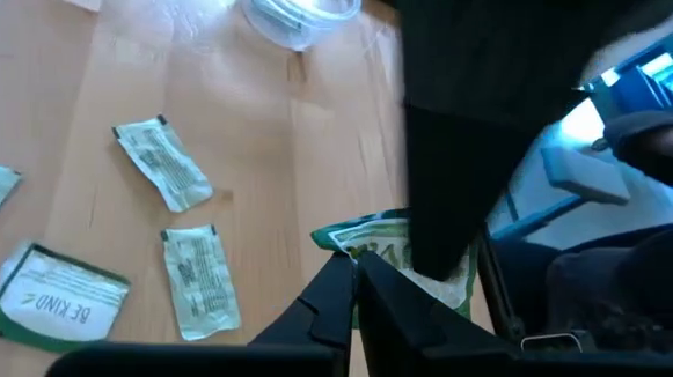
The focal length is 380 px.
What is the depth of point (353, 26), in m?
0.411
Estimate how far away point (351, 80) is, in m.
0.363
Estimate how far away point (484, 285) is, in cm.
34.0
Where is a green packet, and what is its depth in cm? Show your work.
Position in the image: (49, 304)
Edges: (30, 344), (63, 256)
Size in the image = sqrt((63 - 30)**2 + (344 - 256)**2) = 94 px
Physical size ~ 3.9 cm
Depth = focal length * physical size / size in the image = 380 * 3.9 / 94 = 15.8 cm
